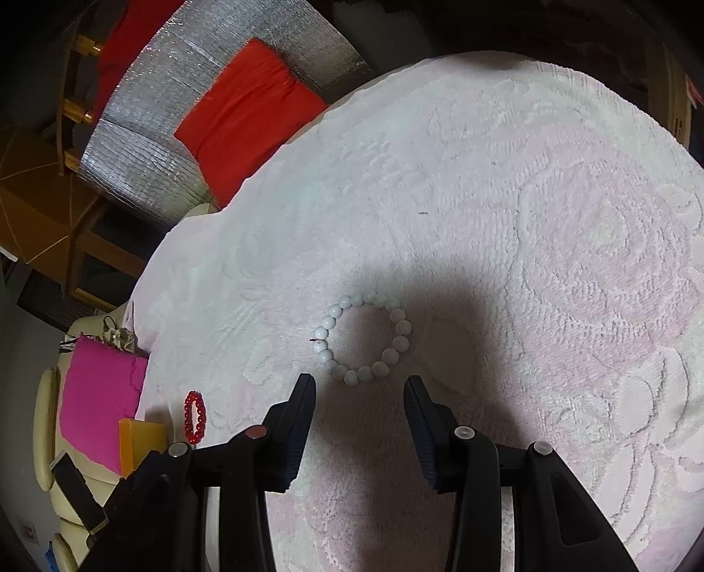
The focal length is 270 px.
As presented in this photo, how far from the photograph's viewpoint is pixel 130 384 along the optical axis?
0.53 m

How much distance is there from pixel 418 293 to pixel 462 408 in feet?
0.23

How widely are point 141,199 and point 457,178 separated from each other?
1155mm

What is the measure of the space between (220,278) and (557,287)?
0.38 metres

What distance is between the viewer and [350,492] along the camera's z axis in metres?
0.13

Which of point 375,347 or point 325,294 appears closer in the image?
point 375,347

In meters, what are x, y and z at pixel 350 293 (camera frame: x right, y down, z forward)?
(-0.004, -0.012, 0.187)

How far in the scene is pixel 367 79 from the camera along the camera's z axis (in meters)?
0.63

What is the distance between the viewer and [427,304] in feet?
0.49

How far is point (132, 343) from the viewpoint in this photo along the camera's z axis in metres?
0.62

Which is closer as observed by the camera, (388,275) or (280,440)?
(280,440)

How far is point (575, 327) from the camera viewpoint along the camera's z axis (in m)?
0.10

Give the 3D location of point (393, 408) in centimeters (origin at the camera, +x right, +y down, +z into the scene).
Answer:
(2.0, 5.3, 13.8)

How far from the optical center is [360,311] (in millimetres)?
177

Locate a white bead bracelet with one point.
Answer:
[364,337]

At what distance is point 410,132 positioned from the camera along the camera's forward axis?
217mm

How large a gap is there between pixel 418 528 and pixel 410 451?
4.4cm

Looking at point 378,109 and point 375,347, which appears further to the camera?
point 378,109
